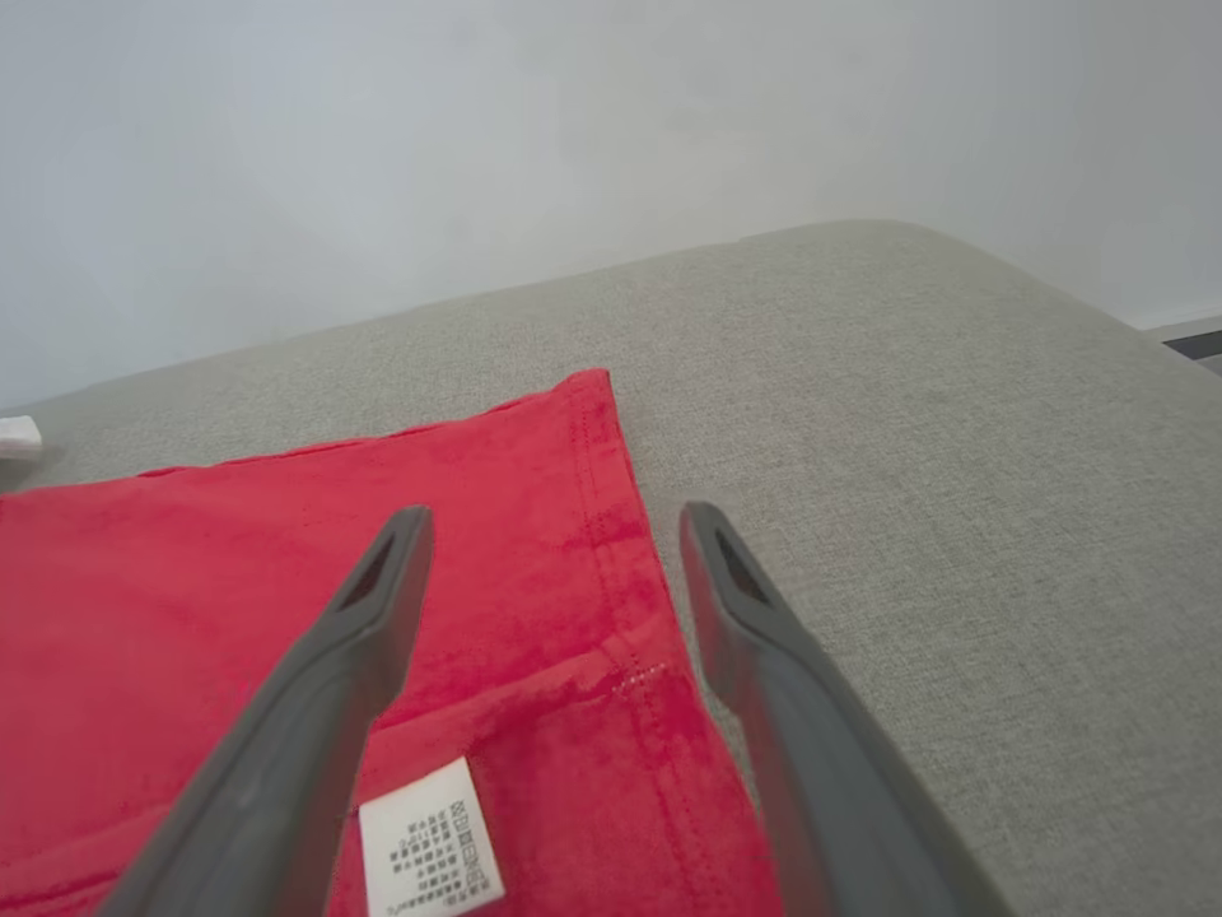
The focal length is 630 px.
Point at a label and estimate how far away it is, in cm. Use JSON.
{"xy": [429, 848], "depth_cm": 12.3}
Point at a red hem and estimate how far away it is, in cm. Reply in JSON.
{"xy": [629, 597], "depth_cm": 16.9}
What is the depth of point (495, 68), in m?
0.483
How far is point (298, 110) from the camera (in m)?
0.482
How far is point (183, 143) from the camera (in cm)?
48.5
